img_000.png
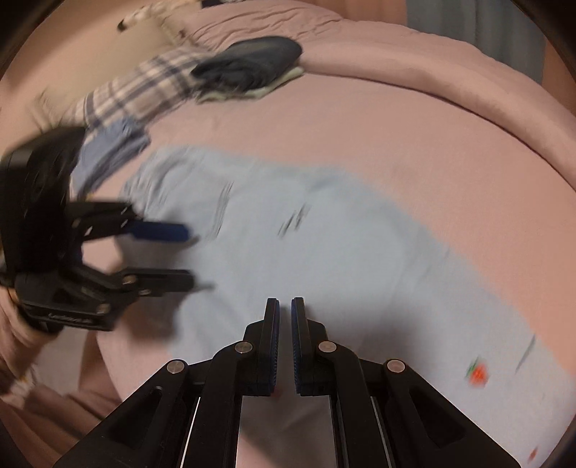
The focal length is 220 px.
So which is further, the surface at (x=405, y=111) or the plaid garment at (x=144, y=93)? The farther one is the plaid garment at (x=144, y=93).
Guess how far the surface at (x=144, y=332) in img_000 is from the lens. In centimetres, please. Depth: 14.6 centimeters.
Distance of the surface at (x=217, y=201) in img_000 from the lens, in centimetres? Roughly 19.1 centimeters.
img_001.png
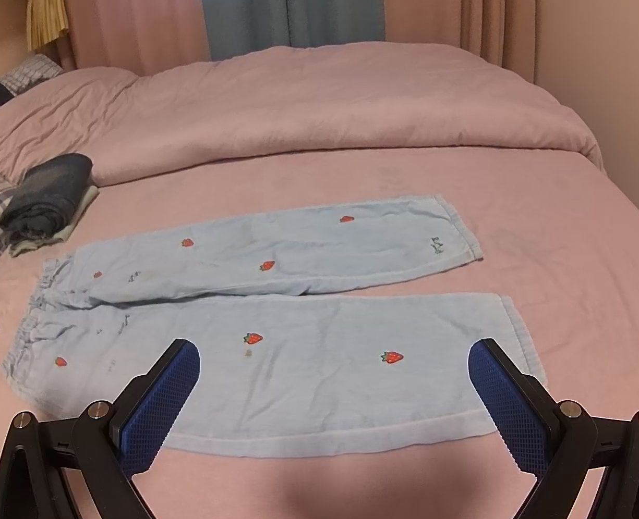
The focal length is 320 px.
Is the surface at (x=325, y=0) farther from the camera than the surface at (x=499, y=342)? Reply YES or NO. YES.
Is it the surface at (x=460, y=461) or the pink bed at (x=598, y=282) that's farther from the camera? The pink bed at (x=598, y=282), I'd say.
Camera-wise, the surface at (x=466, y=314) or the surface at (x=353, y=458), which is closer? I'd say the surface at (x=353, y=458).
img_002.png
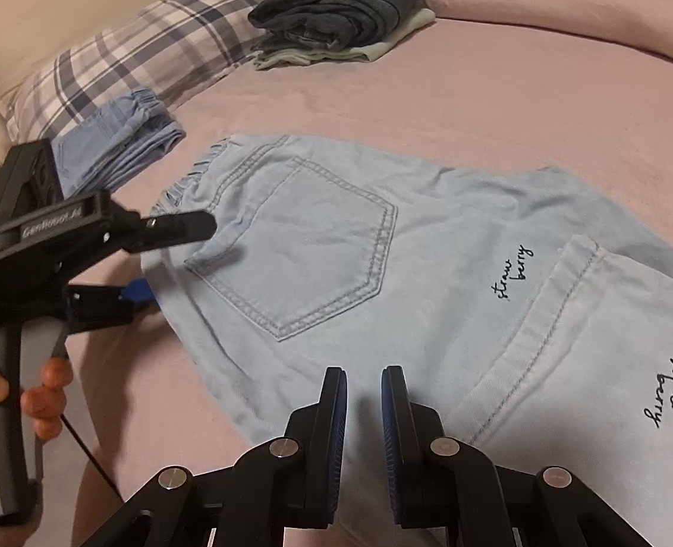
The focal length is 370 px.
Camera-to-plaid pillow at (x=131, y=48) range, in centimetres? The depth is 44.5 centimeters.
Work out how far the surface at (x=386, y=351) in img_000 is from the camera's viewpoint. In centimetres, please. Somewhere near 11.0 centimeters.
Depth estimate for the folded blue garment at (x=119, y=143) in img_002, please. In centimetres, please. Around 36.8 centimeters.
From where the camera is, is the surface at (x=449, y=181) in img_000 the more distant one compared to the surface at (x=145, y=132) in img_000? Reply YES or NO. NO.
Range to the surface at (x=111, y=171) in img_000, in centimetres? The camera is 33.6 centimeters from the surface at (x=111, y=171) in img_000.
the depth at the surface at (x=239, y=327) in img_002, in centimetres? Close to 16.3 centimeters.
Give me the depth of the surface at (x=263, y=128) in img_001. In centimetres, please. The depth is 53.6 centimeters.
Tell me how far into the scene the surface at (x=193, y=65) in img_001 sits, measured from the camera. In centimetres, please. Roughly 99.5 centimeters.
